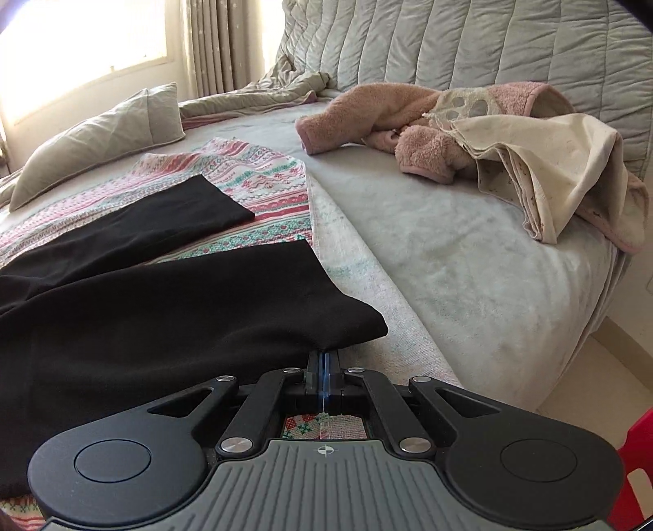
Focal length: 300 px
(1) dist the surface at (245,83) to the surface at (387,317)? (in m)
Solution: 2.588 metres.
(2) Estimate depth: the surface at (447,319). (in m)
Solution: 0.219 metres.
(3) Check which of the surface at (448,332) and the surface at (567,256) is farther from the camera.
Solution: The surface at (567,256).
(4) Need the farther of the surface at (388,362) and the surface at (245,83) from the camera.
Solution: The surface at (245,83).
